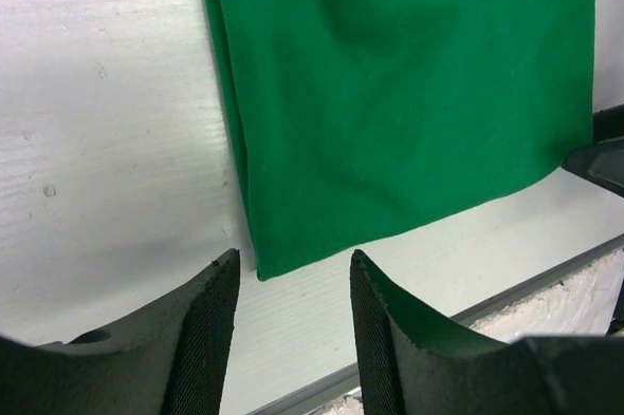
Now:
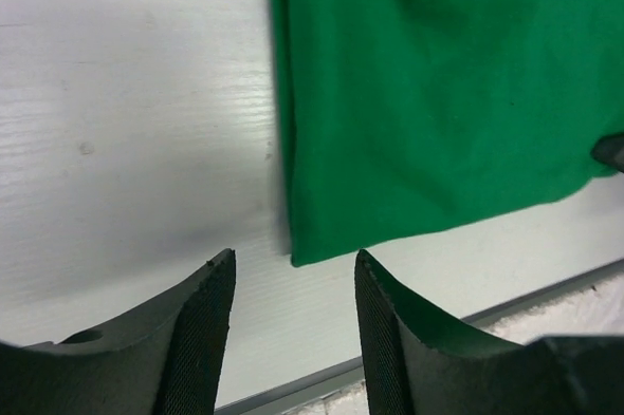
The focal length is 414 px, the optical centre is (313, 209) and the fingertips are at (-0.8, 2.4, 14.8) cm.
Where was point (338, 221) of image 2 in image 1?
[298, 236]
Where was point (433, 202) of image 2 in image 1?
[385, 207]
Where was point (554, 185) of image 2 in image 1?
[505, 180]
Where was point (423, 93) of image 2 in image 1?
[364, 109]
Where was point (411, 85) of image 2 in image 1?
[351, 102]
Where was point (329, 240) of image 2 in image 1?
[290, 252]
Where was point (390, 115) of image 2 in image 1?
[334, 132]
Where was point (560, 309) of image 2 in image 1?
[531, 307]
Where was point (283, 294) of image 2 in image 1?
[253, 315]
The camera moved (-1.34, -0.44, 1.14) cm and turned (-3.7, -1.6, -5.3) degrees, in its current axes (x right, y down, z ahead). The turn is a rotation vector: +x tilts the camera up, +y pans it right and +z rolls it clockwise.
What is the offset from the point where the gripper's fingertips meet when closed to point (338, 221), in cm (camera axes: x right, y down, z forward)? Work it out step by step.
Same point in image 1: (298, 236)
Lens distortion: small
Corrected for the turn = (298, 236) rotated by (3.7, 1.6, 5.3) degrees = (308, 208)
Disparity in x = 308 - 338 = -30 px
Pixels from centre = 308 - 313 = -5 px
Depth = (focal length · move right - pixels from centre · move ahead) / disparity = (414 · (-1.34) - (-5) · 1.14) / (-30) = (-554.76 - (-5.7)) / (-30) = -549.06 / (-30) = 18.3 cm
Right of the camera = (x - centre x) · depth / focal length = (338 - 313) · 18.3 / 414 = 1.1 cm
Down from the camera = (y - centre y) · depth / focal length = (221 - 209) · 18.3 / 414 = 0.5 cm
From the fingertips = (right, down, depth) - fingertips = (1.1, 0.5, 18.3) - (-0.8, 2.4, 14.8) = (1.9, -1.9, 3.5) cm
Between the fingers? no
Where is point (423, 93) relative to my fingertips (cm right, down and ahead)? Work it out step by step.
Same point in image 1: (364, 109)
Lens distortion: small
Corrected for the turn = (364, 109) rotated by (3.7, 1.6, 5.3) degrees = (387, 86)
Disparity in x = 387 - 423 = -36 px
Pixels from centre = 387 - 313 = 74 px
Depth = (focal length · move right - pixels from centre · move ahead) / disparity = (414 · (-1.34) - 74 · 1.14) / (-36) = (-554.76 - 84.36) / (-36) = -639.12 / (-36) = 17.8 cm
Right of the camera = (x - centre x) · depth / focal length = (423 - 313) · 17.8 / 414 = 4.7 cm
Down from the camera = (y - centre y) · depth / focal length = (93 - 209) · 17.8 / 414 = -5.0 cm
From the fingertips = (right, down, depth) - fingertips = (4.7, -5.0, 17.8) - (-0.8, 2.4, 14.8) = (5.5, -7.4, 3.0) cm
Between the fingers? no
